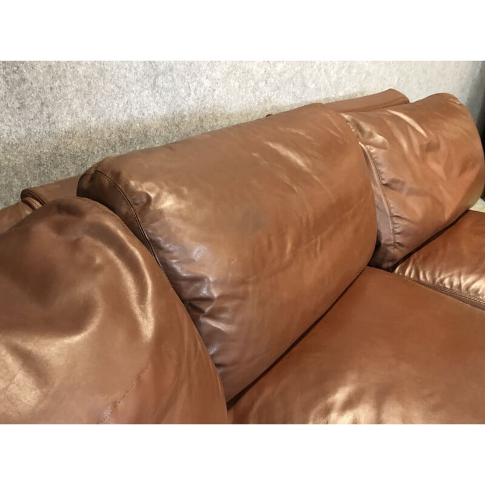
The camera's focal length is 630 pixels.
**Looking at the leather backrest cushion seen at (x=250, y=228), how wide is it? (Unit: m)**
0.62 m

**What's the camera depth reading for the leather backrest cushion seen at (x=250, y=228)? (Unit: m)**
1.28 m

